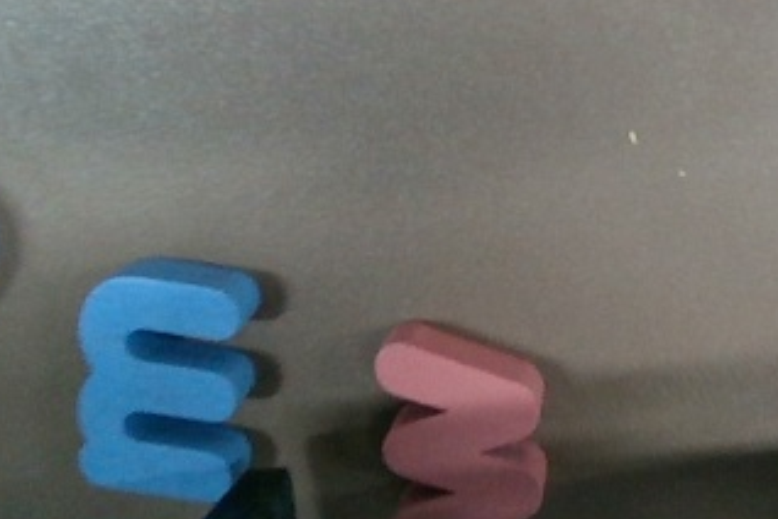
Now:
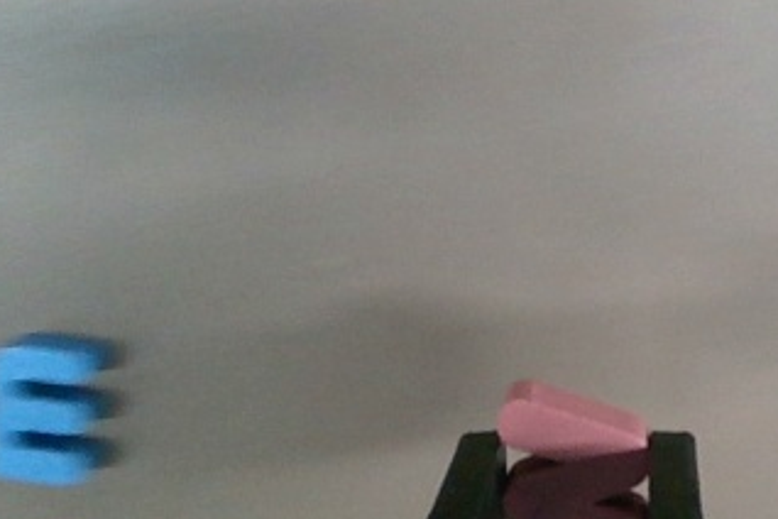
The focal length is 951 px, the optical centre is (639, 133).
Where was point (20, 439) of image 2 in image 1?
[130, 429]
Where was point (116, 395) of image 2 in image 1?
[271, 361]
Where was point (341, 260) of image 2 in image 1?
[653, 134]
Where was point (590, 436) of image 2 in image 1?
moved
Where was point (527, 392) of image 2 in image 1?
moved
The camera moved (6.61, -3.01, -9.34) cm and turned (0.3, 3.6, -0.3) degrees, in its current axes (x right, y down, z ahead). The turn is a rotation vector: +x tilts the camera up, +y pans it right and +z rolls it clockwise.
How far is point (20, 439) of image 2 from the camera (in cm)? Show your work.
In image 1: (130, 429)
Lens distortion: too large to triangulate
Depth ~ 23.2 cm
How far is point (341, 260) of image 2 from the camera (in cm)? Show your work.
In image 1: (653, 134)
Lens distortion: small
Corrected for the turn = (653, 134) rotated by (-0.3, -3.6, 0.3) degrees = (593, 139)
Parallax in x = 593 - 341 = 252 px
Pixels from centre = 593 - 639 = -46 px
Depth = (focal length * move right - pixels from centre * move ahead) / parallax = (951 * 6.61 - (-46) * (-9.34)) / 252 = (6286.11 - 429.64) / 252 = 5856.47 / 252 = 23.2 cm
